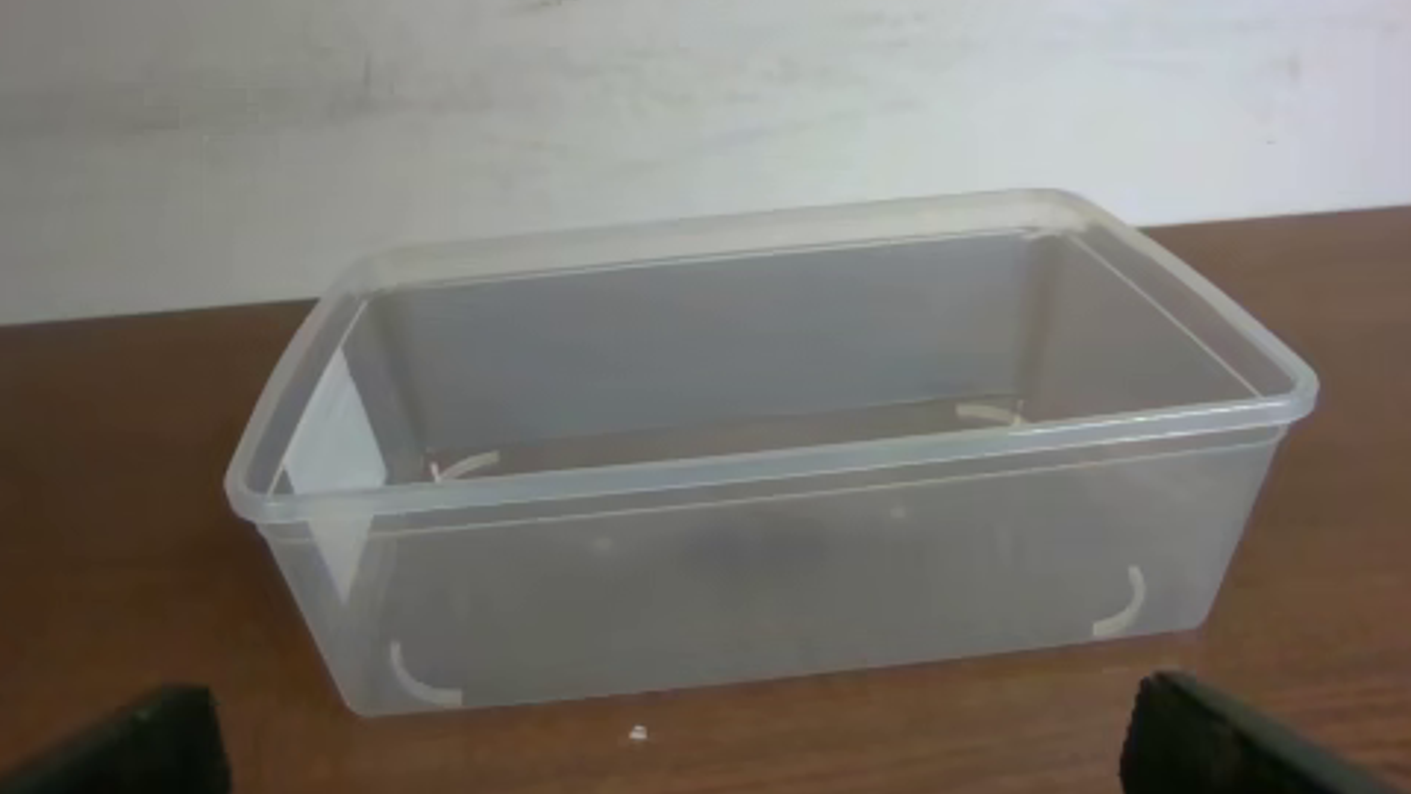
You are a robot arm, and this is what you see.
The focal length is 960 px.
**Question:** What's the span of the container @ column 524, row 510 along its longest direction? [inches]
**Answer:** 12.4 inches

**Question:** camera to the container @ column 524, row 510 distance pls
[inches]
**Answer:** 10.6 inches

